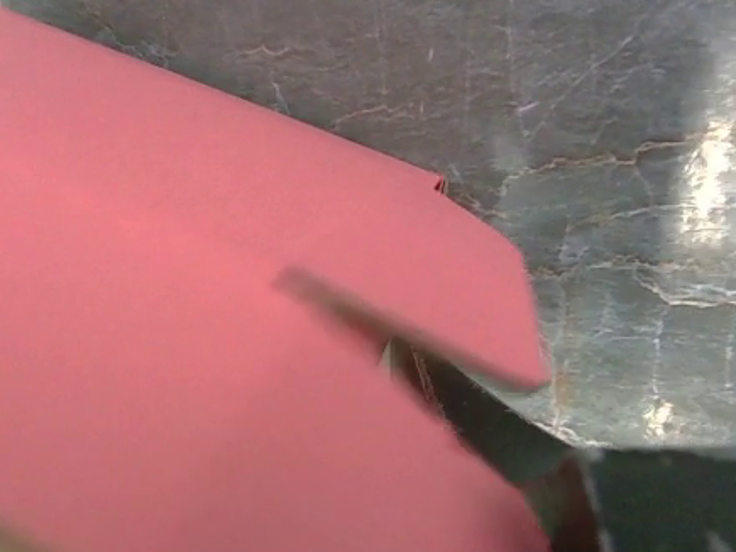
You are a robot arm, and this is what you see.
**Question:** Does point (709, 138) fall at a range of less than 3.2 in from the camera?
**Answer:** Nope

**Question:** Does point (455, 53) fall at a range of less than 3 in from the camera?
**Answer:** Nope

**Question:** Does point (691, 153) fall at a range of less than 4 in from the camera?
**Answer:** Nope

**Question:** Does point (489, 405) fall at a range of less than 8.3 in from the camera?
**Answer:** Yep

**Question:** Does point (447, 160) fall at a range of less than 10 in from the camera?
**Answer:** Yep

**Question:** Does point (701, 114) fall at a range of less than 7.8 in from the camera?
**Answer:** Yep

